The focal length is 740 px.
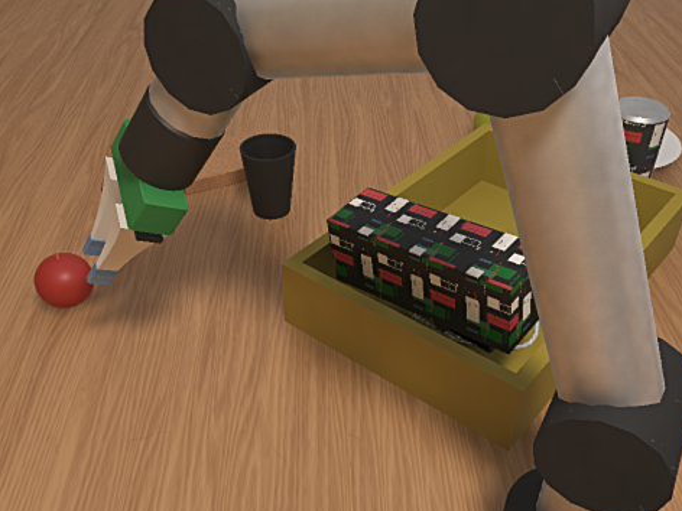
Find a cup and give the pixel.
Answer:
(269,175)

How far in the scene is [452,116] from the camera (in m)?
1.132

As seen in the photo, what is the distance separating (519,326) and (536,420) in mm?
93

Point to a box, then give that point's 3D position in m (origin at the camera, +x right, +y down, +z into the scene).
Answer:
[435,267], at (0.081, 0.011, 0.633)

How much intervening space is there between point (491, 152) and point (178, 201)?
0.502 meters

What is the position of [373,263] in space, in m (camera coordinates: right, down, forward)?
(0.030, 0.008, 0.687)

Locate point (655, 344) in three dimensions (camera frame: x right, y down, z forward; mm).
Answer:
(180, 51, 426)

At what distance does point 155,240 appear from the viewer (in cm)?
57.8

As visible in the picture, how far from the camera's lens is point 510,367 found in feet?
2.307

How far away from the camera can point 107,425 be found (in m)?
0.645

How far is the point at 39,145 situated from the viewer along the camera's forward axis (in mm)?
1057

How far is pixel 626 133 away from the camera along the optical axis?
0.871 meters

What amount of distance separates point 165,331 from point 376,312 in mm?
230

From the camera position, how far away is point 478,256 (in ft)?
2.052

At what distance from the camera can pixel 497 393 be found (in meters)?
0.602

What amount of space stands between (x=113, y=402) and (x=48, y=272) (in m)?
0.163
